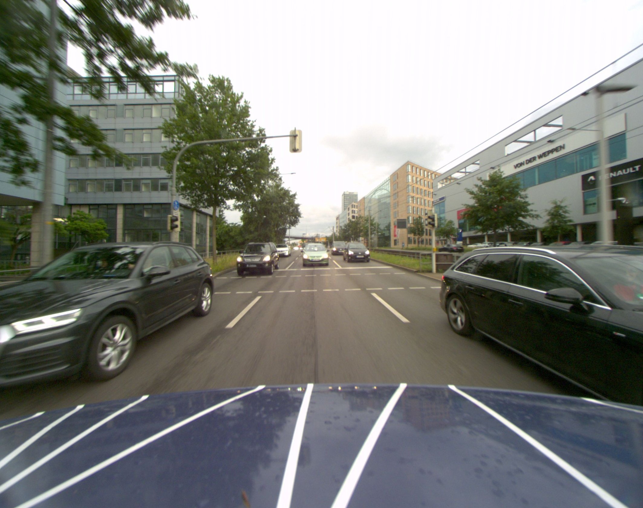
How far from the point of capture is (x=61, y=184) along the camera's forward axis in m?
18.9

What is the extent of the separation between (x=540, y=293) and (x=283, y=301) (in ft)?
19.1

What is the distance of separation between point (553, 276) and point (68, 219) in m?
41.7

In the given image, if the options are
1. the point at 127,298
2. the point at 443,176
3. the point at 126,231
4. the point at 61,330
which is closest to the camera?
the point at 61,330

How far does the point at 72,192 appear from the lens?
35.2 m

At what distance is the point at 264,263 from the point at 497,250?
35.4 metres

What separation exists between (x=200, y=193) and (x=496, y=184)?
37263mm

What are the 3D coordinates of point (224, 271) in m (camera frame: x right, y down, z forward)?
(-5.49, 0.99, 15.25)

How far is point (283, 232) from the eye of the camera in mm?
48816

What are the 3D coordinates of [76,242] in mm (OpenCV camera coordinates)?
(-32826, -1523, 35422)

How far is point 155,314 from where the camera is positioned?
4.09m

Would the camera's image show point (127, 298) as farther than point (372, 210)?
No

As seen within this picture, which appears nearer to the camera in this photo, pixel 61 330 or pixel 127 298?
pixel 61 330

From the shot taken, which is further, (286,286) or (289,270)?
(289,270)

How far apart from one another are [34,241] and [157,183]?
127ft

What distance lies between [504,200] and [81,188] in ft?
187

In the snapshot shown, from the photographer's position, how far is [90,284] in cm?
461

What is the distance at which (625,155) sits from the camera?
104ft

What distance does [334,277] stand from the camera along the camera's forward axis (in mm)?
12924

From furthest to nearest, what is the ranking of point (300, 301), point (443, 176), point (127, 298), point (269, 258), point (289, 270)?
point (443, 176) → point (289, 270) → point (269, 258) → point (300, 301) → point (127, 298)

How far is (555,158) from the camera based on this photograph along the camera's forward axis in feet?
133

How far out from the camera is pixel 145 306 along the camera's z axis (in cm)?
384

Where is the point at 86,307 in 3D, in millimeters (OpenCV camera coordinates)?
(-2705, 609, 3060)
